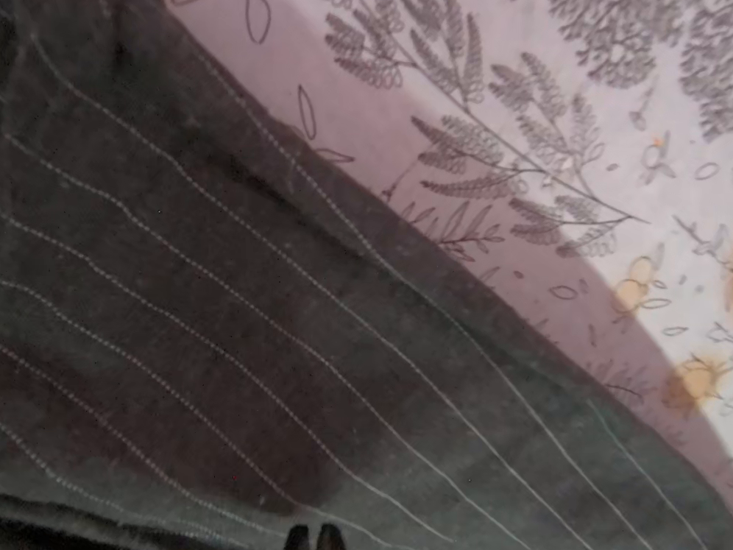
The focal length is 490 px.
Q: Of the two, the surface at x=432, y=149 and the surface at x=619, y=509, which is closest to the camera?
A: surface at x=432, y=149
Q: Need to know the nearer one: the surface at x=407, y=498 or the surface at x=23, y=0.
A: surface at x=23, y=0
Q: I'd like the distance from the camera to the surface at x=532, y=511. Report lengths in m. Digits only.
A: 0.132
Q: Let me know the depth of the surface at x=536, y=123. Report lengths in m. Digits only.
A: 0.123
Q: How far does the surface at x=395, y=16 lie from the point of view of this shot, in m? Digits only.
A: 0.104
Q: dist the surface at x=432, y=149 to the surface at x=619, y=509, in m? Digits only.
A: 0.103
